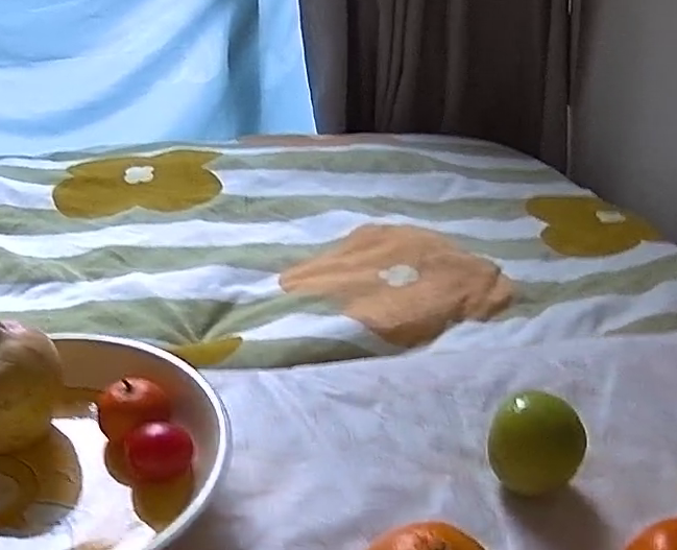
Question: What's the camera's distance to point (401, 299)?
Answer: 94.0 centimeters

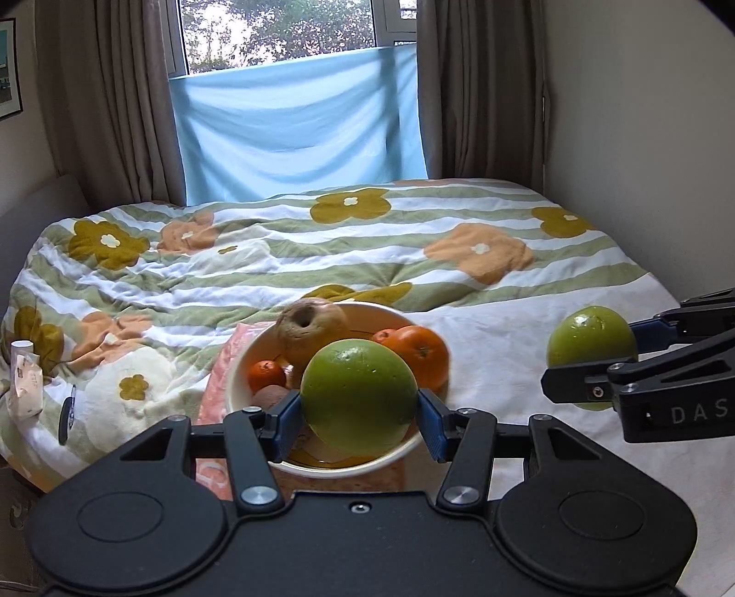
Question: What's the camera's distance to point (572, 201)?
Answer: 116.7 centimeters

